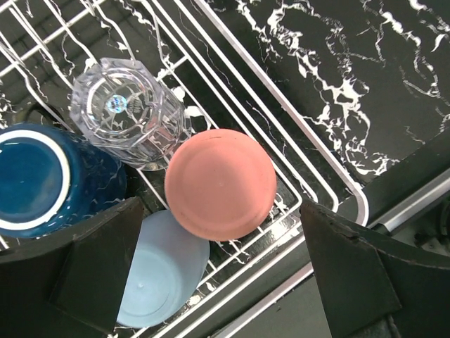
Prompt: To slide the dark blue cup at (42,179) horizontally in the image until it touches the light blue cup at (162,271), which way does the dark blue cup at (42,179) move, left or right?
Response: Right.

Prompt: To list the salmon-pink cup at (219,183) ahead of the dark blue cup at (42,179) when naming things across the image from one edge to the other, which edge, right or left, do you begin at?
Response: Right.

